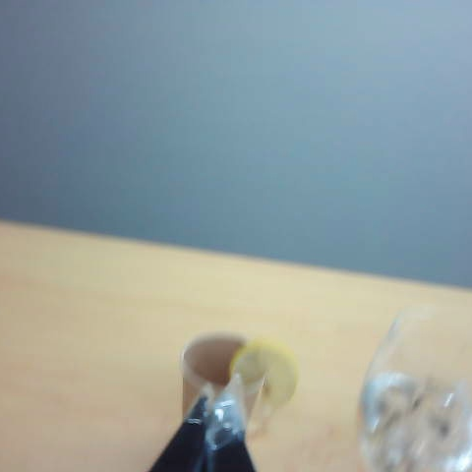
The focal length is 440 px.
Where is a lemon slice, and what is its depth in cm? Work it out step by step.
Position in the image: (263, 358)
Endpoints: (241, 347), (294, 390)
Size in the image = √((294 − 241)² + (390 − 347)²) = 68 px
Physical size ≈ 5.6 cm
Distance from the camera = focal length × physical size ÷ size in the image = 440 × 5.6 ÷ 68 = 36.2 cm
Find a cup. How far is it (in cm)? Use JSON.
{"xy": [206, 356], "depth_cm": 41.3}
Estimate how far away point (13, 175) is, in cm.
139.8
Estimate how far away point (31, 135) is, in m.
1.329
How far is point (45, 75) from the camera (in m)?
1.242
